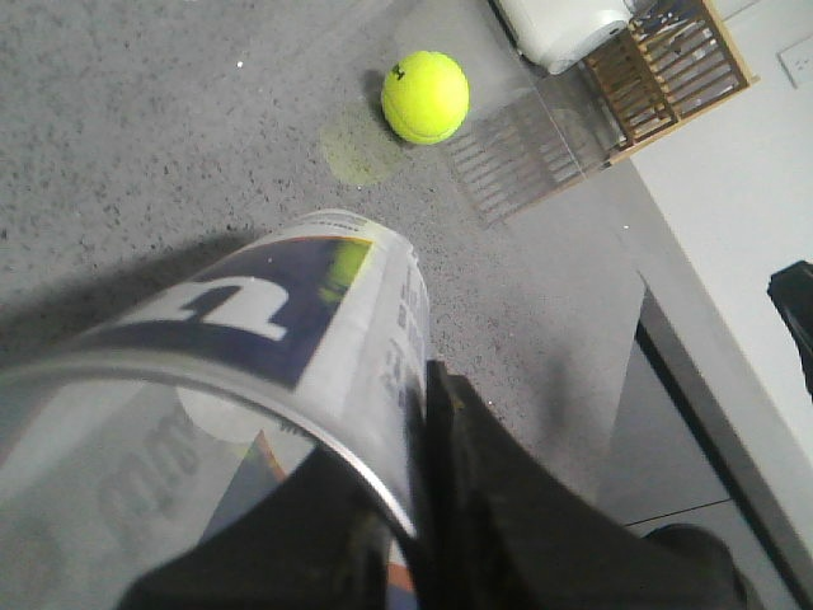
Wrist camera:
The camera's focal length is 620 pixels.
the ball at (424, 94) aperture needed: 6.5 cm
